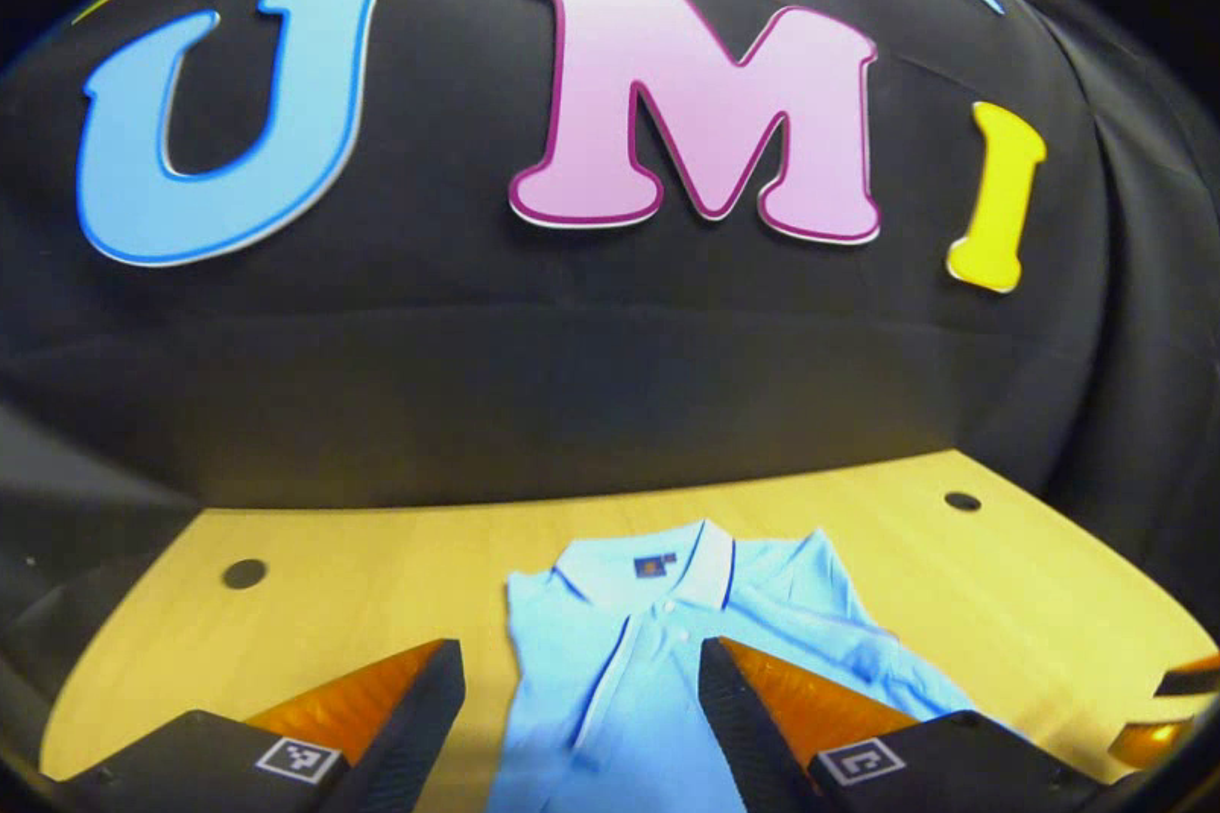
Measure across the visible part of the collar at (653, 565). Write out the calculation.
True size ≈ 15.6 cm
Edges: (555, 567), (732, 564)
Size in the image = √((732 − 555)² + (567 − 564)²) = 177 px
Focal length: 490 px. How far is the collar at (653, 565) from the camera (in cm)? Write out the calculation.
Depth = focal length × true size ÷ size in the image = 490 × 15.6 ÷ 177 = 43.2 cm
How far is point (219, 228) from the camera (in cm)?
26.0
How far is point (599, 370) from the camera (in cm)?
42.7
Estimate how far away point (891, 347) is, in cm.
47.9
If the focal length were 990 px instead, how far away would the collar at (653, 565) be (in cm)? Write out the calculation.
Depth = focal length × true size ÷ size in the image = 990 × 15.6 ÷ 177 = 87.3 cm
